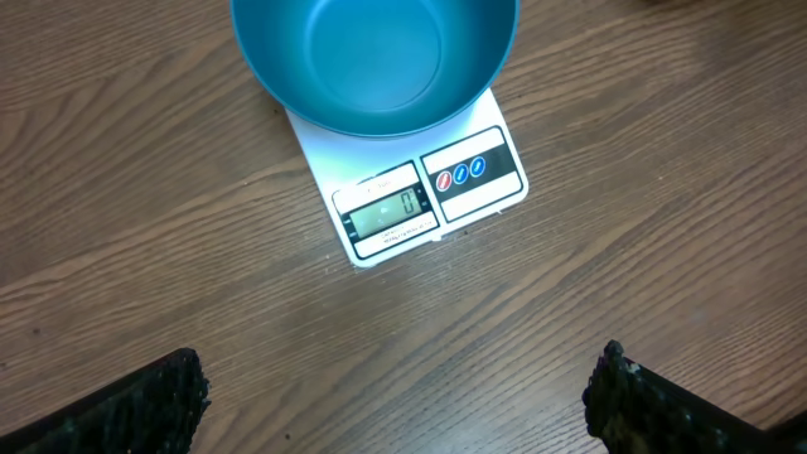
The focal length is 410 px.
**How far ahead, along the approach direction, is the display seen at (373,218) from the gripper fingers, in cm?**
21.2 cm

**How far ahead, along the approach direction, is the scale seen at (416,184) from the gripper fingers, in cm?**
22.5 cm

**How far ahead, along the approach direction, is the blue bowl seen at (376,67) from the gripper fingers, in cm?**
26.2 cm

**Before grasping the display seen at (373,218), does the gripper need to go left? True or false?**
True

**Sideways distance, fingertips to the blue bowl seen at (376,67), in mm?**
22 mm left

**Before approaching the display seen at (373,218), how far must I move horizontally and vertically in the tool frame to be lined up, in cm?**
2.4 cm left / 5.9 cm down

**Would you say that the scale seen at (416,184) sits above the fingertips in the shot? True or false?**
True

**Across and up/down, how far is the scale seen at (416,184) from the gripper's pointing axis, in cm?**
0.9 cm right / 3.6 cm down

